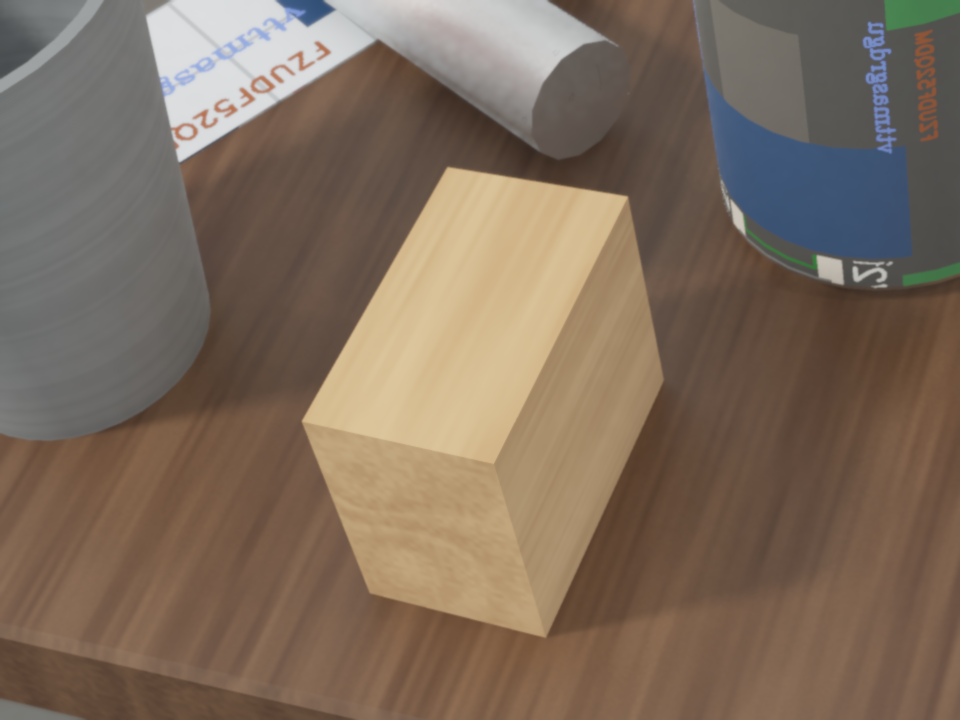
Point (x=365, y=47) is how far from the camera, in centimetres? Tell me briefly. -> I'd estimate 48.9 cm.
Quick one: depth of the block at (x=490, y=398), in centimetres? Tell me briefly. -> Somewhere near 34.8 cm.
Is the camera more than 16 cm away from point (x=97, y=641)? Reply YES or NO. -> YES.
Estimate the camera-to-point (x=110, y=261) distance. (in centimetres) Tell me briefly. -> Around 39.6 cm.
